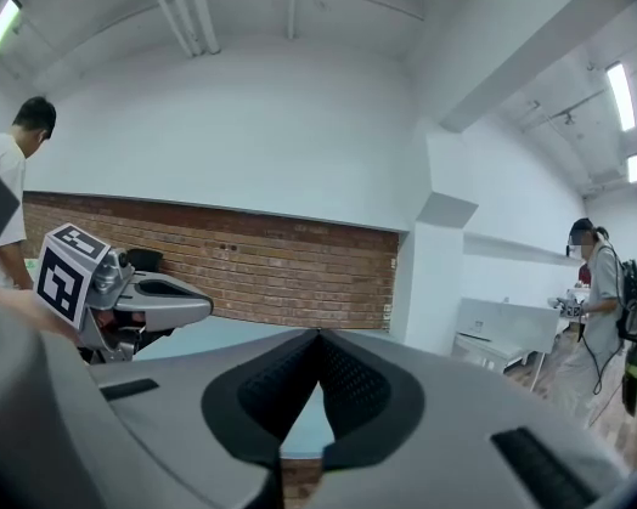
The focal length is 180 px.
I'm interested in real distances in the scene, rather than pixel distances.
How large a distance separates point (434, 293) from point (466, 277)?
1.884 ft

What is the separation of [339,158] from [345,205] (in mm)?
295

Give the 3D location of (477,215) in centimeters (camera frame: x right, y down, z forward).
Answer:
(119.1, -26.4, 109.4)

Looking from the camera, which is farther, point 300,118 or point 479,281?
point 479,281

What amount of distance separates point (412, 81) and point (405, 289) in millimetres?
1611

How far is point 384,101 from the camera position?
1.023m

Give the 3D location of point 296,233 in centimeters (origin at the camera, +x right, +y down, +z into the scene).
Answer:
(-13.6, -12.4, 109.3)

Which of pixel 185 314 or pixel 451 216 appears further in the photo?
pixel 451 216

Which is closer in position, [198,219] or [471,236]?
[198,219]

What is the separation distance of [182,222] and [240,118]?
2.469 ft

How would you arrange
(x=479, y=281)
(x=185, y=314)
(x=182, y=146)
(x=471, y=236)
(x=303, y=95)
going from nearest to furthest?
(x=185, y=314)
(x=182, y=146)
(x=303, y=95)
(x=471, y=236)
(x=479, y=281)

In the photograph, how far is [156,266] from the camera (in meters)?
0.868

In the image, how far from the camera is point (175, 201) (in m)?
0.871

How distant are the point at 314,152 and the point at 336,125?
252 mm

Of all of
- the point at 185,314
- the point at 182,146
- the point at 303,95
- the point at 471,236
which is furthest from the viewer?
the point at 471,236

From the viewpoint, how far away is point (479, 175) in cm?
111.8

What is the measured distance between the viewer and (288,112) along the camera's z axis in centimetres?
94.3

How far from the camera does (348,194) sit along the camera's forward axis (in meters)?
0.994

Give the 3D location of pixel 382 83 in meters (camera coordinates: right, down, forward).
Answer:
(0.498, -1.316, 1.021)

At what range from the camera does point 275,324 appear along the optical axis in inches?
42.32

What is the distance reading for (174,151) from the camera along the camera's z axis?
2.818 ft

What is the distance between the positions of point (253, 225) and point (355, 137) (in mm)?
839

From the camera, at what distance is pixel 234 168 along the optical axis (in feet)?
2.990
